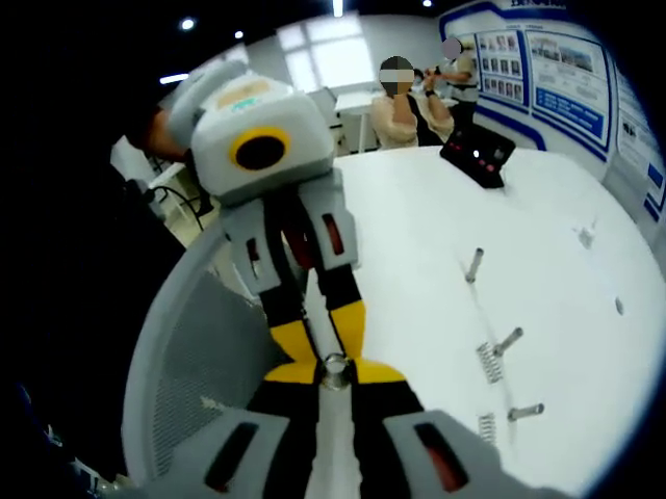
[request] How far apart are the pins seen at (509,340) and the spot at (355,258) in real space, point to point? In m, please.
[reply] approximately 0.196 meters
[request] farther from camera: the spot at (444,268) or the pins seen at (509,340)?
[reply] the spot at (444,268)
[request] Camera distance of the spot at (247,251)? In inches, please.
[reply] approximately 4.9 inches
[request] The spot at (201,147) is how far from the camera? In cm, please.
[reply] approximately 7.1 centimeters
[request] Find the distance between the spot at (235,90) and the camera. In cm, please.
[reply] approximately 7.0 centimeters
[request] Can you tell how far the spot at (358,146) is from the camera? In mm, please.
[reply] approximately 2382 millimeters
